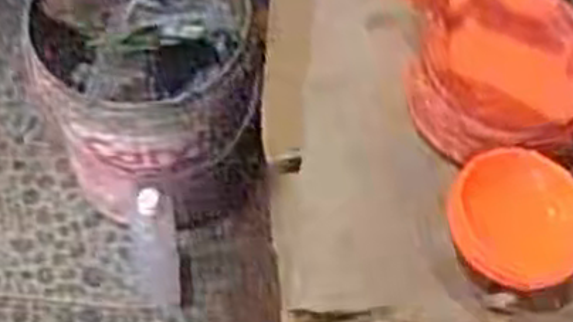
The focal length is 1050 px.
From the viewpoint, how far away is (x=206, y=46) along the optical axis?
1.506 m

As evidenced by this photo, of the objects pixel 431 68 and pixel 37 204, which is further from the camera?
pixel 37 204

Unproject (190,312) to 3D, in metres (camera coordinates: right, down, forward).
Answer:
(-0.141, 0.224, 1.543)

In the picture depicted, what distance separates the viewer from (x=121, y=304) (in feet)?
5.130

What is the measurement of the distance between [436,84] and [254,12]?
0.969 metres

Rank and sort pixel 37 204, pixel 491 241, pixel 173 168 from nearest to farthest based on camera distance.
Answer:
pixel 491 241 → pixel 173 168 → pixel 37 204

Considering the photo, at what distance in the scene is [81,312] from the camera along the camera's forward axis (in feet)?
5.118

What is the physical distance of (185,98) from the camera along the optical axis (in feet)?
4.621

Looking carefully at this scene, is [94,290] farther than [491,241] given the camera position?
Yes

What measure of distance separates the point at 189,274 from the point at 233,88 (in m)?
0.314

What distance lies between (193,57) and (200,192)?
0.193 m

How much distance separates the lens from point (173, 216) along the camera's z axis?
1.551 metres

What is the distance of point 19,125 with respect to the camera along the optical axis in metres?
1.732

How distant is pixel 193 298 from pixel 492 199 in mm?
1079

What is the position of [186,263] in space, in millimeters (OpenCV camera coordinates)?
(-151, 154, 1578)

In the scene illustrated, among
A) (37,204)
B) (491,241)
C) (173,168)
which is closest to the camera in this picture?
(491,241)

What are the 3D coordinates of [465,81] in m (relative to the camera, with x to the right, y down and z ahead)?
(0.091, -0.040, 0.540)

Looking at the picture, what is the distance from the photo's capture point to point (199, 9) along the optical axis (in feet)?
4.946

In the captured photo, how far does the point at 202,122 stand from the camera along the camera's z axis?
140.3 cm

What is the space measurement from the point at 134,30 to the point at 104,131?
159 mm

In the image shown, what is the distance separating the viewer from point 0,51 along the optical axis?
6.025 ft

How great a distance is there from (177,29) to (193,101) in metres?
0.155

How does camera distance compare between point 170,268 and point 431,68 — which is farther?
point 170,268
